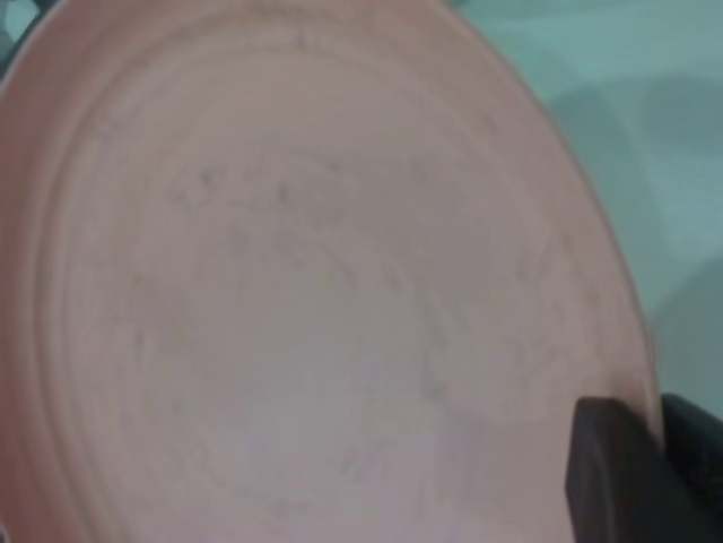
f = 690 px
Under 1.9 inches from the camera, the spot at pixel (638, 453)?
No.

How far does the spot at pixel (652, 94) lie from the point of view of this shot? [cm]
21.2 centimetres.

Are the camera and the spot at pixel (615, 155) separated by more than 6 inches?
Yes.

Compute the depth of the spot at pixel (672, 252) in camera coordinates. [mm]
203 millimetres.

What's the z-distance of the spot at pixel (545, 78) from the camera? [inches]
9.7 inches.

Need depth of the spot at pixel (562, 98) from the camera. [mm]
239 millimetres.

